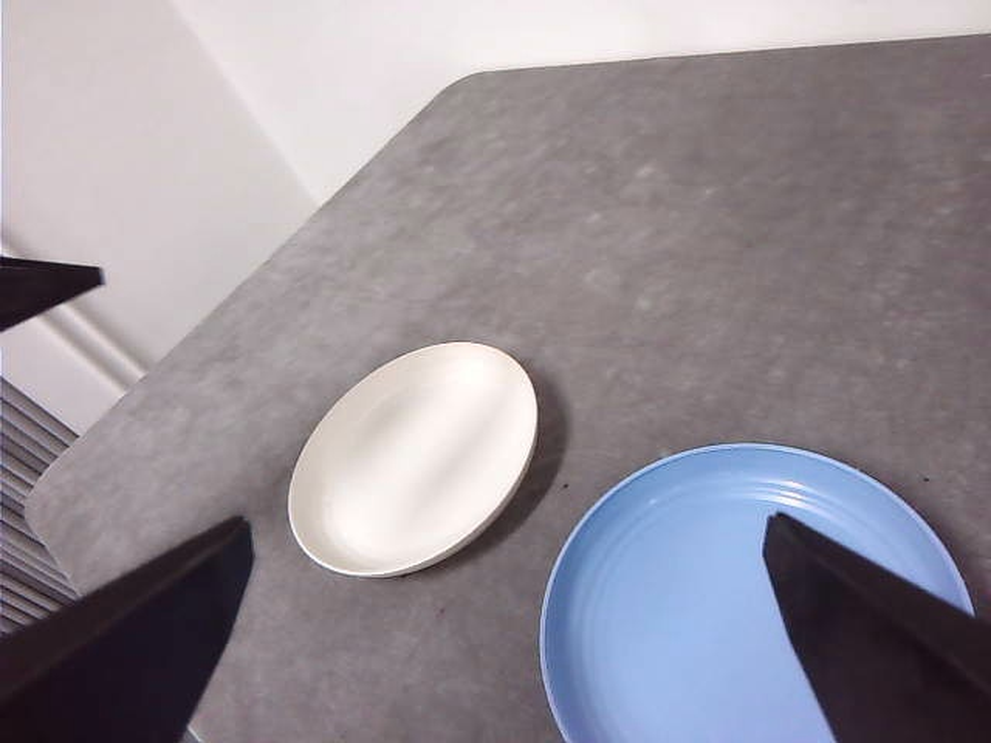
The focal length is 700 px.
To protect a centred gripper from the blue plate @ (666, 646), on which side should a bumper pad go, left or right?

Right

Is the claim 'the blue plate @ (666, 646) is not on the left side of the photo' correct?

Yes

